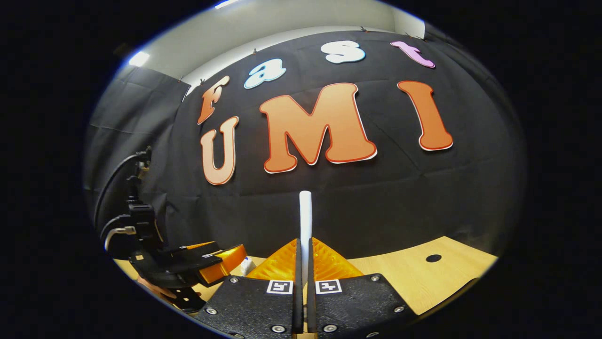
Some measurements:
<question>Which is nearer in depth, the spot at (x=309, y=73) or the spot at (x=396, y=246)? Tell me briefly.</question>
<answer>The closer one is the spot at (x=396, y=246).</answer>
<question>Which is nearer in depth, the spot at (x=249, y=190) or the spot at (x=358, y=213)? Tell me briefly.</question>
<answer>The closer one is the spot at (x=358, y=213).</answer>
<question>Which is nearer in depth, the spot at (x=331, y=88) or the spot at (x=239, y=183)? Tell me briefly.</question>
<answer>The closer one is the spot at (x=331, y=88).</answer>
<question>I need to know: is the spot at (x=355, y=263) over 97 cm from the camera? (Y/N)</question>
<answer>N</answer>
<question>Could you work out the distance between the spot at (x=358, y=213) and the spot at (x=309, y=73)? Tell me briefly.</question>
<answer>I'd say 59.5 cm.</answer>
